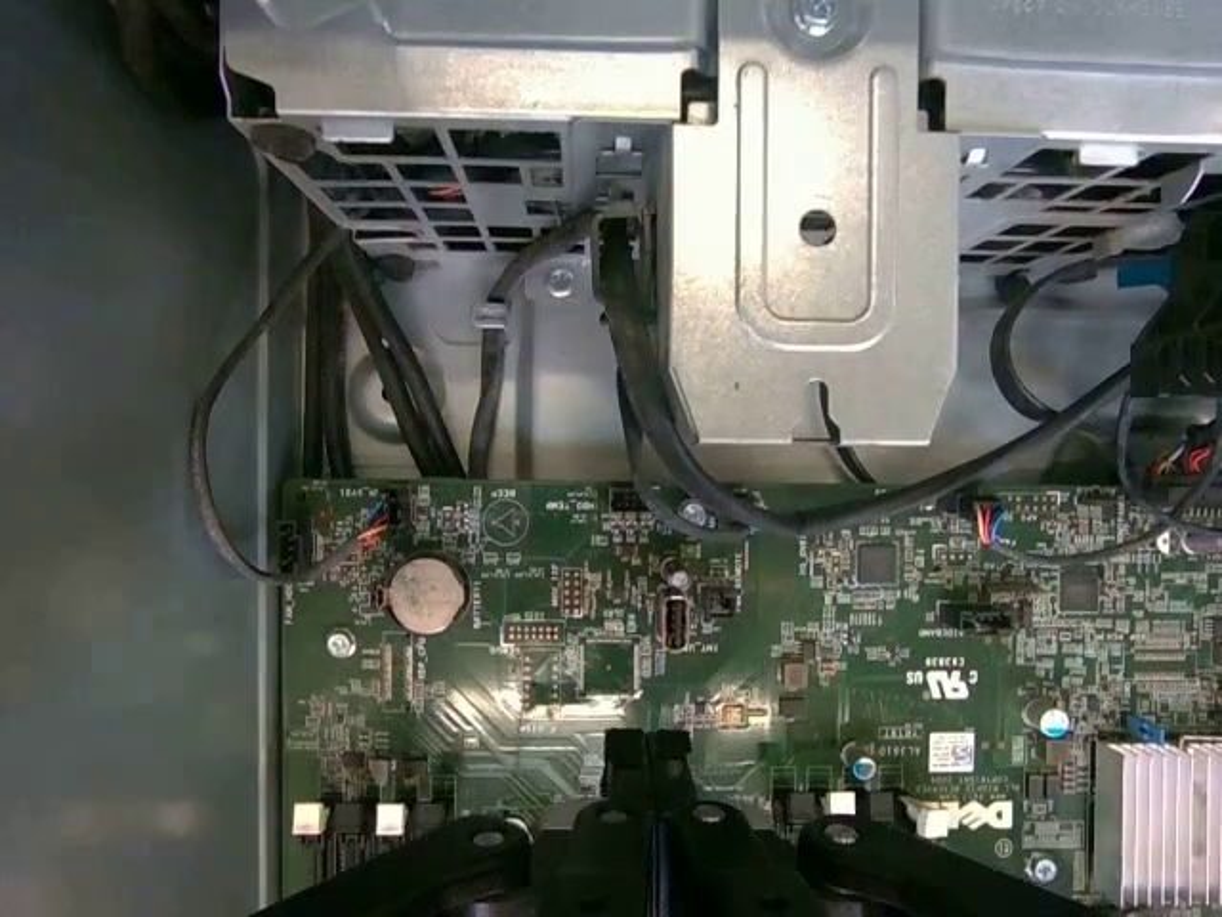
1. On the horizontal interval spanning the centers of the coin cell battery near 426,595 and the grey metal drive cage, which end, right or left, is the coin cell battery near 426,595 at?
left
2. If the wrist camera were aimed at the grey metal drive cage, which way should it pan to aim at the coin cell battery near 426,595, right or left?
left
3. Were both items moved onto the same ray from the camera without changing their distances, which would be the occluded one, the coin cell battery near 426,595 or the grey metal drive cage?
the coin cell battery
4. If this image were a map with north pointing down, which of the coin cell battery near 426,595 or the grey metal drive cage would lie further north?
the coin cell battery
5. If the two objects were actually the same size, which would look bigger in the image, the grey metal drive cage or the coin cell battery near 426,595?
the grey metal drive cage
